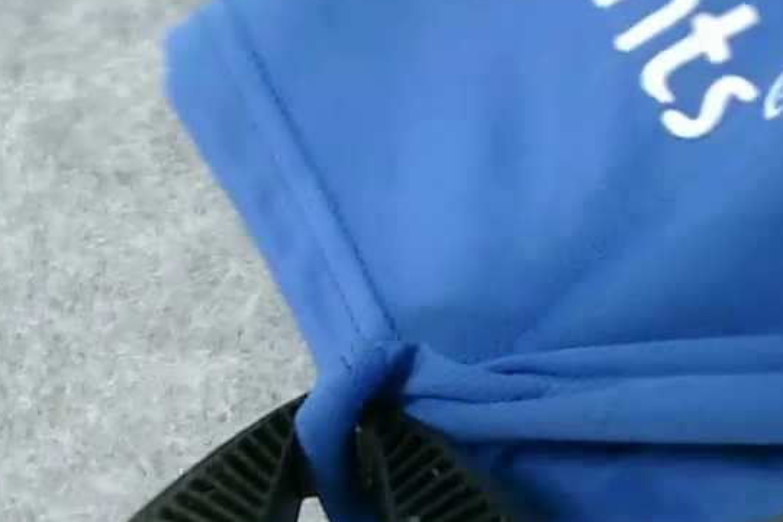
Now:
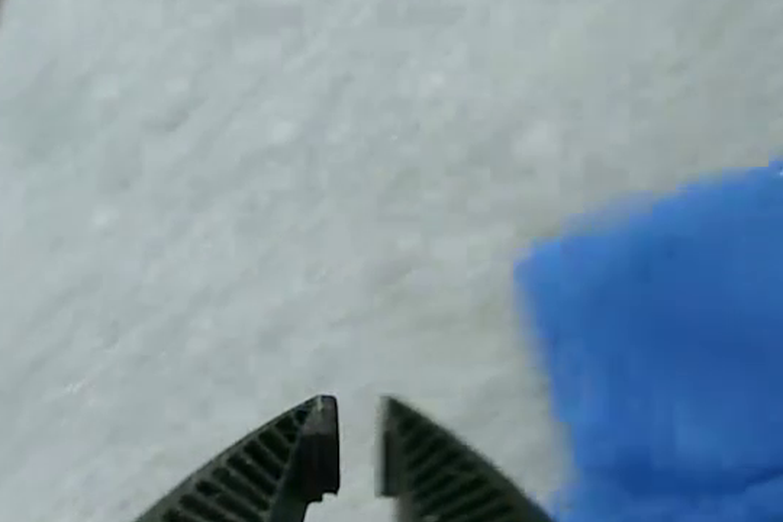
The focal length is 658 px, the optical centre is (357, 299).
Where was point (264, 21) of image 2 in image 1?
out of view
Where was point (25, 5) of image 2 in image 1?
out of view
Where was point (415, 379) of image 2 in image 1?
[112, 266]
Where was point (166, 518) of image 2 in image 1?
on the gripper
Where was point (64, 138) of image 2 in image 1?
out of view
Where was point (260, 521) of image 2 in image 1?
on the gripper
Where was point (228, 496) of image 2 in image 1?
on the gripper
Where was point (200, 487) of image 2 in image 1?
on the gripper
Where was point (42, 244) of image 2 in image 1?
out of view
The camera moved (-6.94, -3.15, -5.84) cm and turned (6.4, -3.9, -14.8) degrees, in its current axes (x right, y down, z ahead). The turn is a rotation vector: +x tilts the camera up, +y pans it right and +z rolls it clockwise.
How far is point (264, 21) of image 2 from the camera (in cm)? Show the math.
Match in image 1: out of view, so can't triangulate
Depth ≈ 28.6 cm
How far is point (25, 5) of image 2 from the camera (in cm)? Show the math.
Match in image 1: out of view, so can't triangulate
Depth ≈ 35.8 cm
